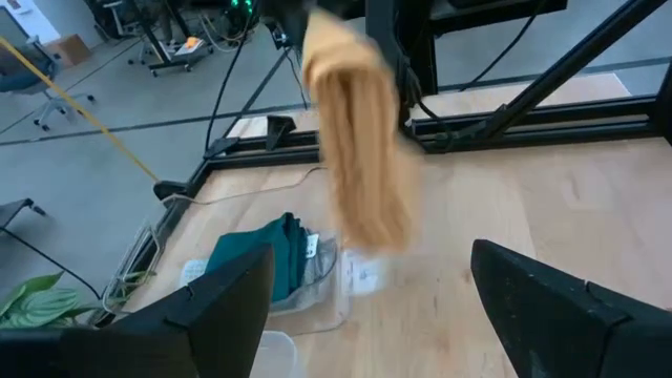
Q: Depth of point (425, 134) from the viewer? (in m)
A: 0.55
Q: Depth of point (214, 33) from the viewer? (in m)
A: 4.37
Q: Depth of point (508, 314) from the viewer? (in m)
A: 0.09
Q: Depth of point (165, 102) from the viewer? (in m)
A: 3.48
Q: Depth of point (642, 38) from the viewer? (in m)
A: 2.17
